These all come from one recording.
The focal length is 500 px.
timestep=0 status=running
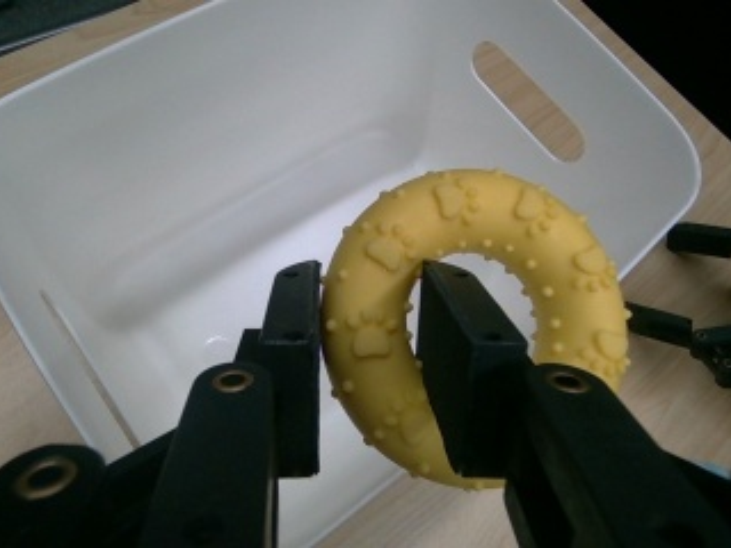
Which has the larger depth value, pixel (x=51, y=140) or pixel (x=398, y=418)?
pixel (x=51, y=140)

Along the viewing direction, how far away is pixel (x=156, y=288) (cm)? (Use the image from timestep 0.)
28.8

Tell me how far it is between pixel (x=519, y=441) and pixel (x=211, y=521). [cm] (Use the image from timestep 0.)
4.6

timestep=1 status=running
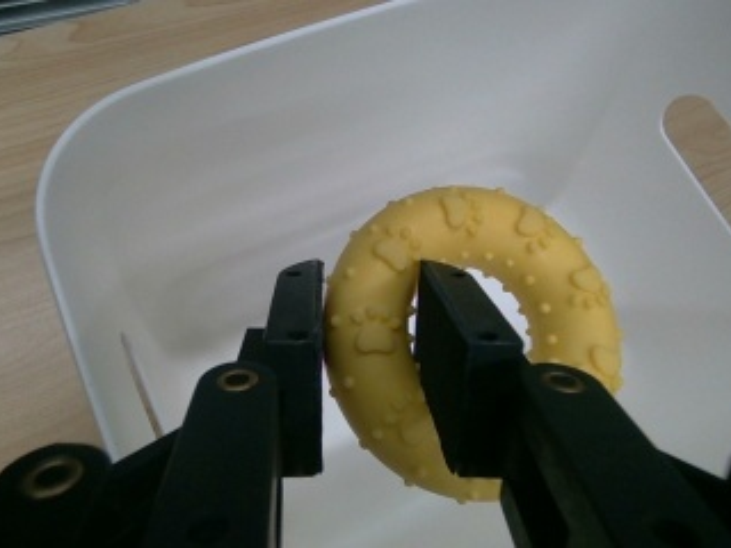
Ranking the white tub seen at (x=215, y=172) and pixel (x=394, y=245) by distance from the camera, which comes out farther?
white tub seen at (x=215, y=172)

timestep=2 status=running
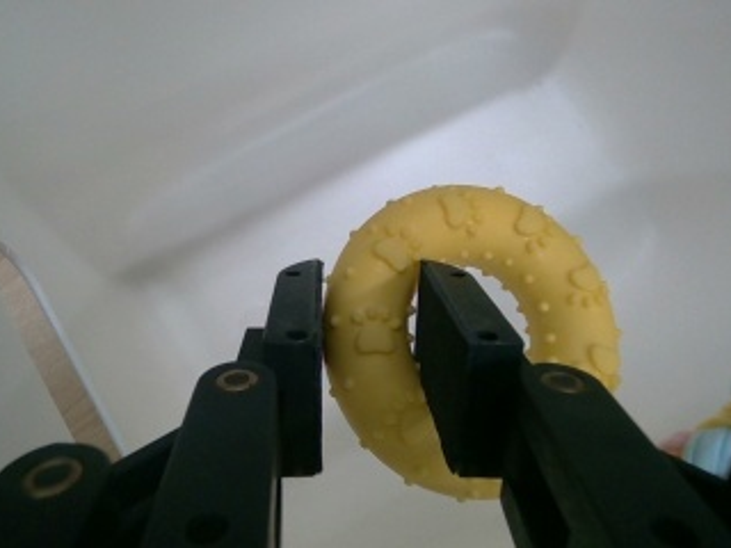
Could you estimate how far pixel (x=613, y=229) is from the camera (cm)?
25.8

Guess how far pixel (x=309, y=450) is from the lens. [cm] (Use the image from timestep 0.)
7.8

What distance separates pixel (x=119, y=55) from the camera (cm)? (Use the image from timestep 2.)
14.9

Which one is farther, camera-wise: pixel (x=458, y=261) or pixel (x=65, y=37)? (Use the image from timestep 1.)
pixel (x=65, y=37)

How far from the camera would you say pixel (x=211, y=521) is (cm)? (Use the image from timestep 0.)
4.9

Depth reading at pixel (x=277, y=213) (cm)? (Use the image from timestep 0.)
32.2

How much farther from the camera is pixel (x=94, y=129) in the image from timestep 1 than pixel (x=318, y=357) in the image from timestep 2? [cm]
4.5

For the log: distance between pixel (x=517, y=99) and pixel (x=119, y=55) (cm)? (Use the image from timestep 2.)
19.1

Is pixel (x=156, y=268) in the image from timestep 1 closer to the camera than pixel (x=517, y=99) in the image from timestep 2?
yes

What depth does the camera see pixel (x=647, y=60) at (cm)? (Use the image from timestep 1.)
23.5

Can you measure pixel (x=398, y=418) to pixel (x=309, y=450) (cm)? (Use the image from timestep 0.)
2.1

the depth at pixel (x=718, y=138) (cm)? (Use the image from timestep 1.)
37.6

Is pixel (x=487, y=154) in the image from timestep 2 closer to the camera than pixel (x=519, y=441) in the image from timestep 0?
no

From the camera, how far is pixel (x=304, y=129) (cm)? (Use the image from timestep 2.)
23.1

